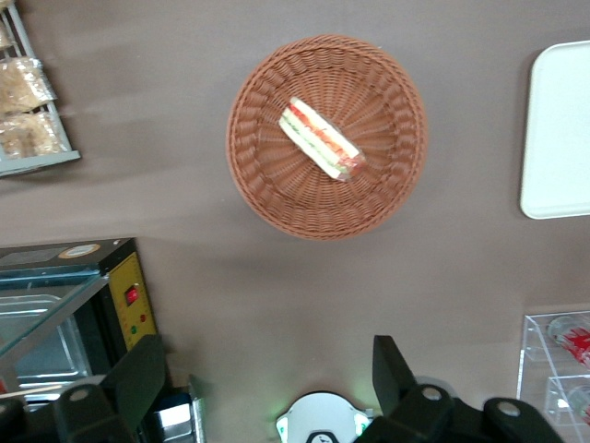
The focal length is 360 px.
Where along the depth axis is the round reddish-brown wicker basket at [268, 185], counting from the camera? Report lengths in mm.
About 586mm
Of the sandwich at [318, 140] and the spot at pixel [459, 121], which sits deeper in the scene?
The spot at pixel [459, 121]
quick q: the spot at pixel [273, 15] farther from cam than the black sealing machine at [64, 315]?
Yes
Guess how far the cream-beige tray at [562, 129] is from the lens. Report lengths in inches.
About 21.9in
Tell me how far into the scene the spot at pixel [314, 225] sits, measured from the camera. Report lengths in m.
About 0.577m
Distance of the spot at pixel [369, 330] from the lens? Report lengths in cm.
About 68.1cm
